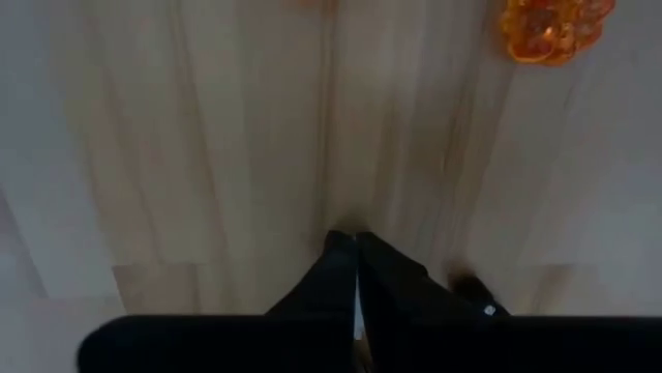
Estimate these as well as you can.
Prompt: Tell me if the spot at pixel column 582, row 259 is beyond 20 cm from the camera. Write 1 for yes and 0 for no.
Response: 0

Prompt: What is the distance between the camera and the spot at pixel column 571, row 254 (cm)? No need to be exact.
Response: 11 cm

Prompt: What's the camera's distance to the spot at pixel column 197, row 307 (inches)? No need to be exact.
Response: 4 in

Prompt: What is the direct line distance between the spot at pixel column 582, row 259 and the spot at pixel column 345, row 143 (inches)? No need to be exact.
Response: 4 in

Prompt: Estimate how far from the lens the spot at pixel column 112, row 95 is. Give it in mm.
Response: 77 mm

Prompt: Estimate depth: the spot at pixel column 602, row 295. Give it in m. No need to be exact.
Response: 0.12 m

